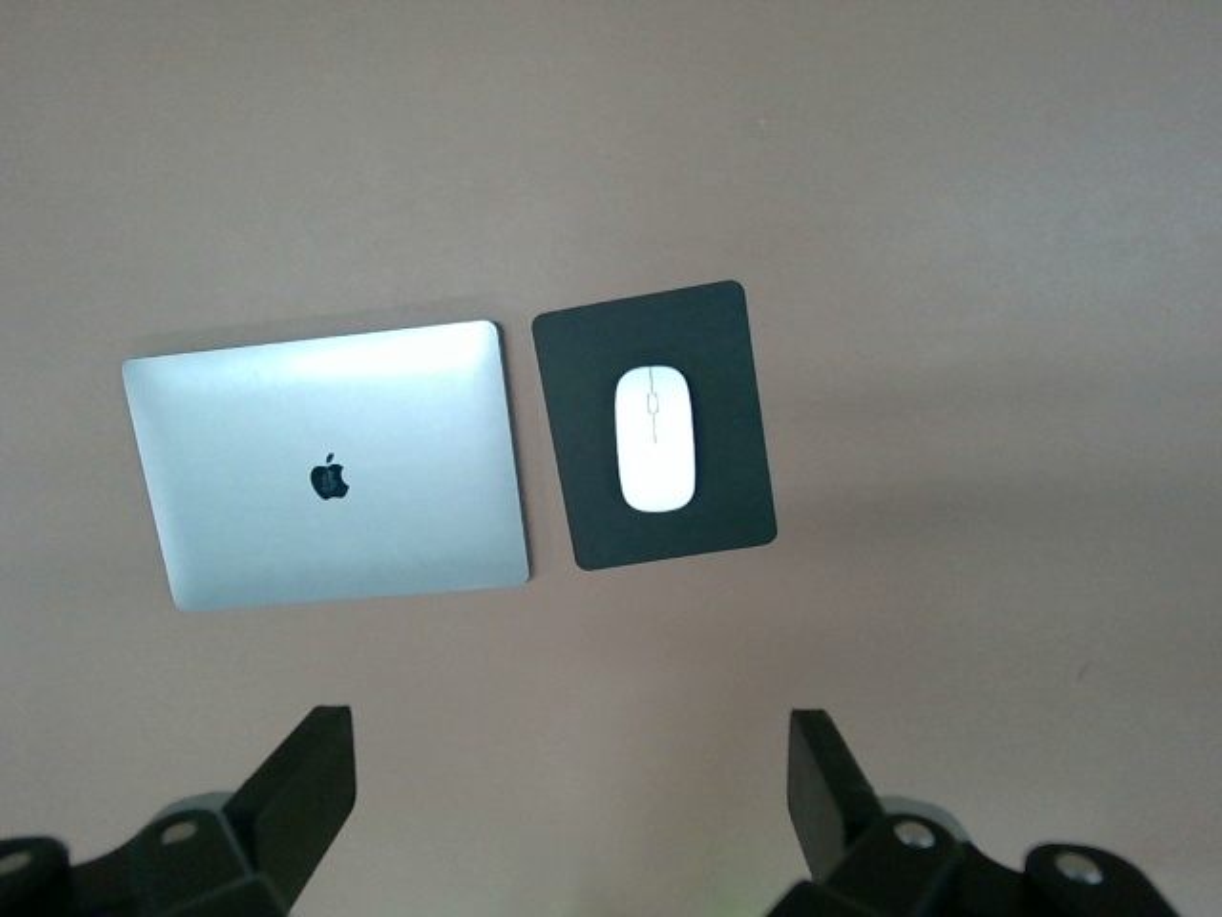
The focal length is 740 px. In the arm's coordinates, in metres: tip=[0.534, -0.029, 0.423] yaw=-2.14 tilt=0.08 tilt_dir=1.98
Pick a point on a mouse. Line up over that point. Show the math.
Mouse: at (655, 440)
Spot straight below the gripper: (626, 466)
Offset right in the image ≈ 0.023 m
Offset up in the image ≈ 0.020 m
Image right, in the arm's axes = (cos(yaw), sin(yaw)) = (cos(-2.14), sin(-2.14)) = (-0.539, -0.842)
Image up, in the arm's axes = (-sin(yaw), cos(yaw)) = (0.842, -0.539)
Move = offset right × image right + offset up × image up = 0.023 × (-0.539, -0.842) + 0.020 × (0.842, -0.539) = (0.004, -0.030) m
Goal = tip + move = (0.534, -0.029) + (0.004, -0.030) = (0.538, -0.059) m
Distance to move = √(0.004² + (-0.030)²) = 0.030 m
Lined up already (within 0.02 m)? 0.030 ≥ 0.02, so no
